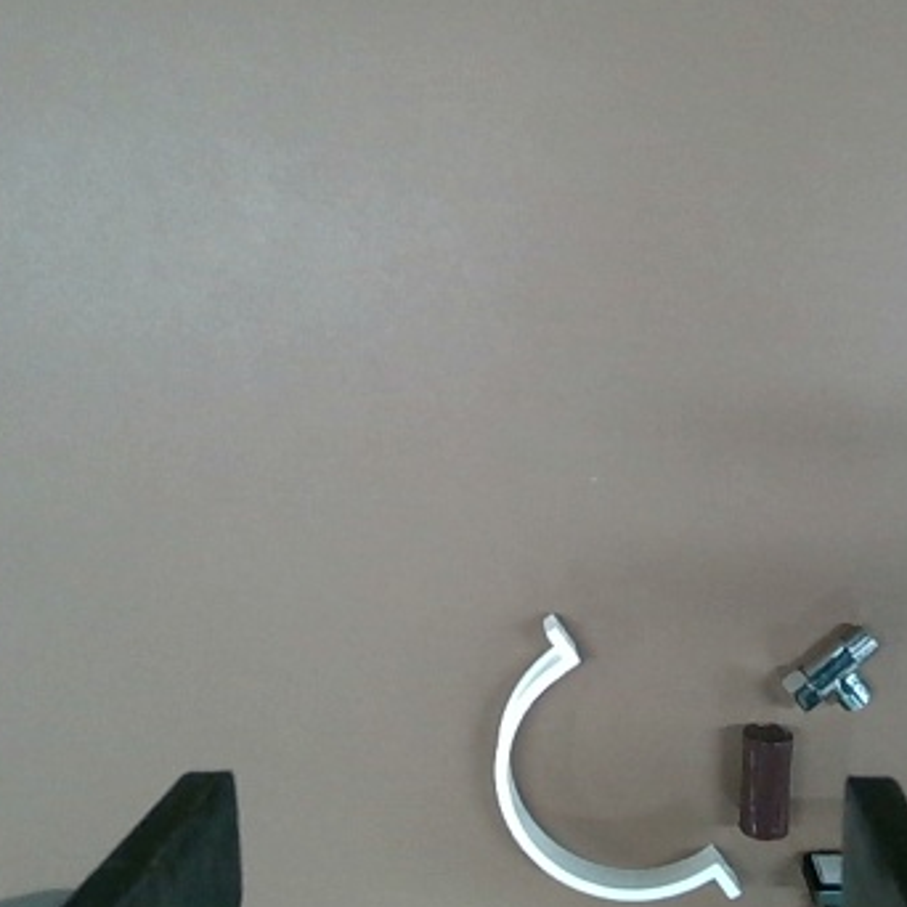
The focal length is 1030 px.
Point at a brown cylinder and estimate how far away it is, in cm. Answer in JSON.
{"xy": [765, 786], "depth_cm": 60.0}
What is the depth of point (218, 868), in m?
0.146
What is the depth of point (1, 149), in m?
0.555
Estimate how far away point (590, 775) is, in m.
0.615
